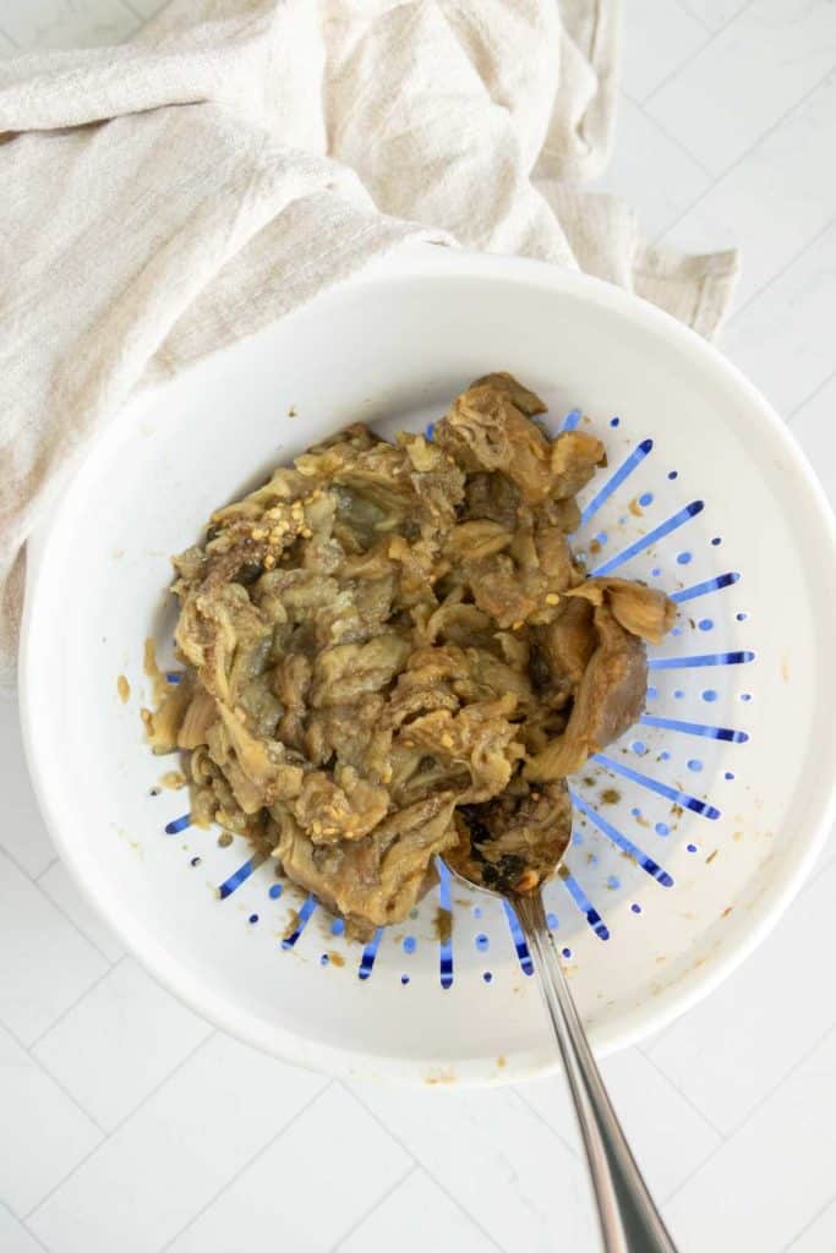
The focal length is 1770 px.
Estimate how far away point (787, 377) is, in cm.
62.5
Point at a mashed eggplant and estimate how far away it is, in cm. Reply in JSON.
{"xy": [406, 655], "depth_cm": 54.6}
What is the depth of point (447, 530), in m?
0.545
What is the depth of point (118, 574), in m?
0.529
